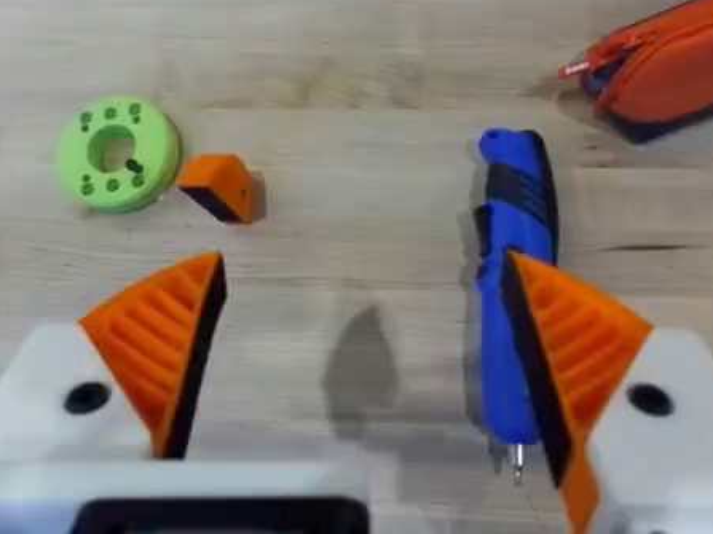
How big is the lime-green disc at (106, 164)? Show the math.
Physical size ≈ 8.7 cm
Edges: (75, 196), (160, 112)
Size in pixels = √((160 - 75)² + (196 - 112)²) = 120 px
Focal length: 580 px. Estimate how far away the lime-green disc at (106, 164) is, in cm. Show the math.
Depth = focal length · physical size / size in pixels = 580 · 8.7 / 120 = 42.0 cm
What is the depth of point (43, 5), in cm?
48.8
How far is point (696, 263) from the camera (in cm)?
39.8
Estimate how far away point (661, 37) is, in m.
0.347
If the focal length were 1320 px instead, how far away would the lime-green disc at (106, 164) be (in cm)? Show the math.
Depth = focal length · physical size / size in pixels = 1320 · 8.7 / 120 = 95.7 cm
